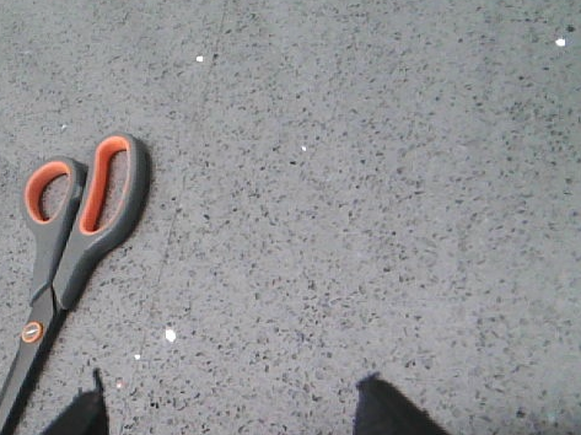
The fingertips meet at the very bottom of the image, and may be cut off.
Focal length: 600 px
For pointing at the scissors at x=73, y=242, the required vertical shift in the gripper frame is down.
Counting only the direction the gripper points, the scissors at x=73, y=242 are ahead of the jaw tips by 19.4 cm.
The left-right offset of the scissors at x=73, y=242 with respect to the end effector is 8.0 cm left.
